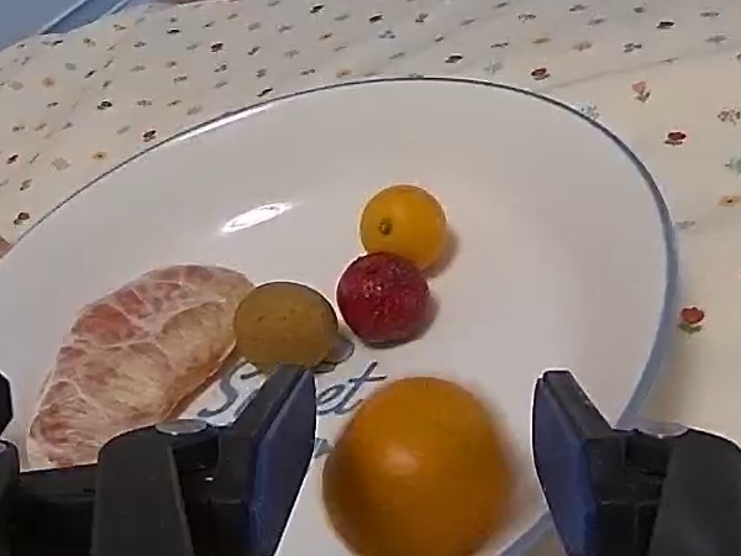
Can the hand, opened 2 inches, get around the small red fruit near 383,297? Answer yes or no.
yes
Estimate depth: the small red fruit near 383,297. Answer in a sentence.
The distance from the camera to the small red fruit near 383,297 is 9.3 inches.
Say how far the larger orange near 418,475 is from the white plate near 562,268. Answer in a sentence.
The vector from the larger orange near 418,475 to the white plate near 562,268 has a length of 4.4 inches.
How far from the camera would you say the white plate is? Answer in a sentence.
The estimated depth of the white plate from the camera is 9.1 inches.
